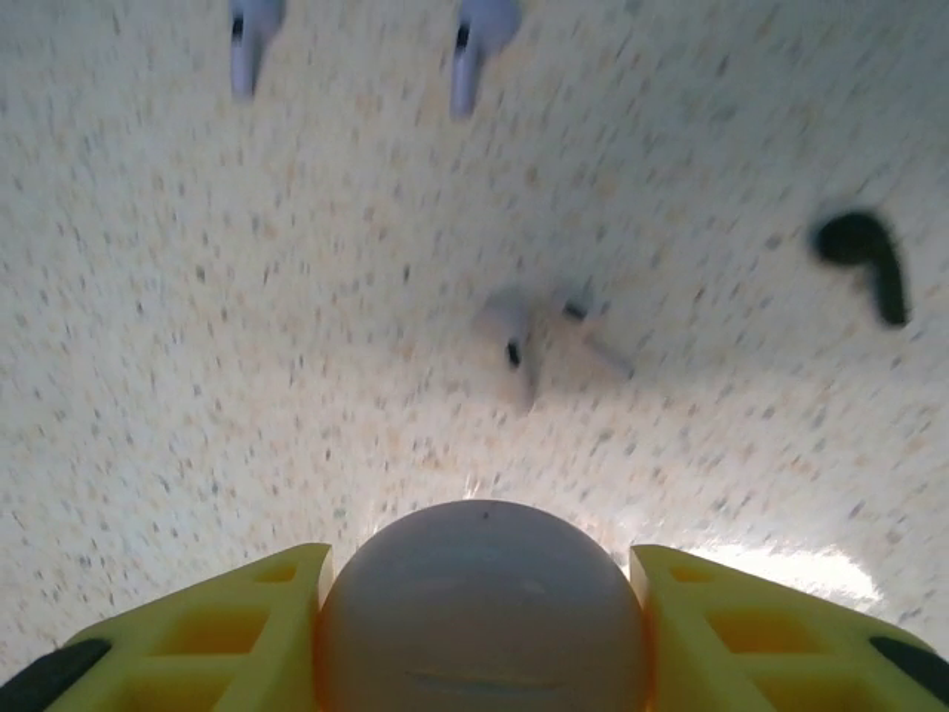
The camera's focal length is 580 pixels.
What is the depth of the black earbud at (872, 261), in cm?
14.4
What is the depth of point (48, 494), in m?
0.22
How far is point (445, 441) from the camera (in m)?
0.18
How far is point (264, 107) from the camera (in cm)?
18.2
